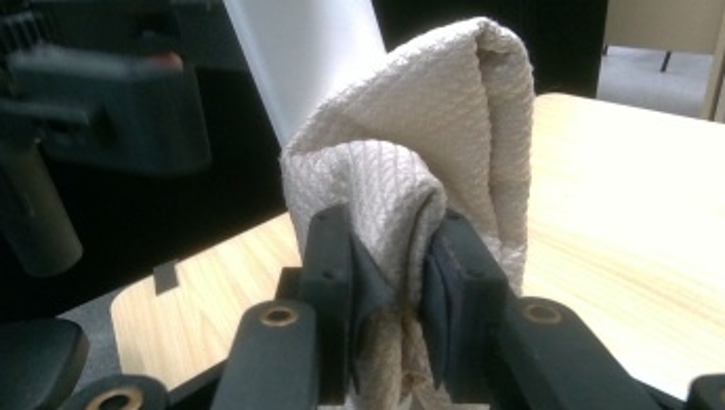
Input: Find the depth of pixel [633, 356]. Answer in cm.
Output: 27.1 cm
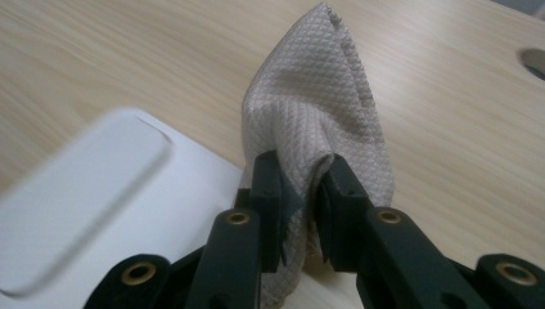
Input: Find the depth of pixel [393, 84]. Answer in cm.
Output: 21.7 cm
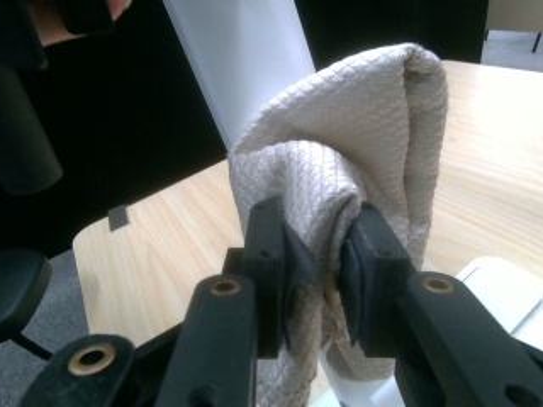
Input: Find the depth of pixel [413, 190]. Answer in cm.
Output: 10.7 cm
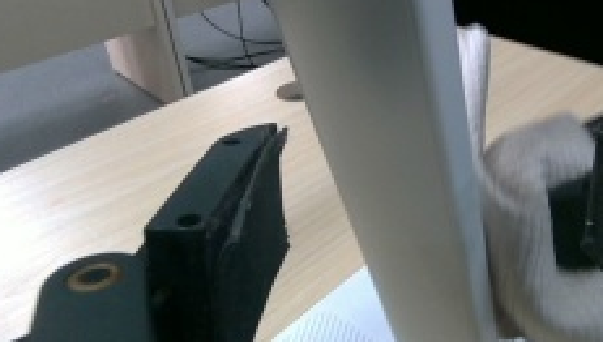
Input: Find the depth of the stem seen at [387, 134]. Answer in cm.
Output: 11.2 cm
